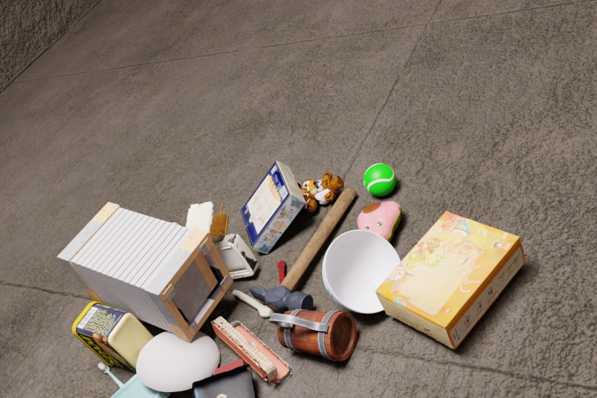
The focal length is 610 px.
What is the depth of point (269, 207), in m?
1.258
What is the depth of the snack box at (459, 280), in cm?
98.1
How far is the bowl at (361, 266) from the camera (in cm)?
105.6
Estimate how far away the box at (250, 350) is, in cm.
107.3
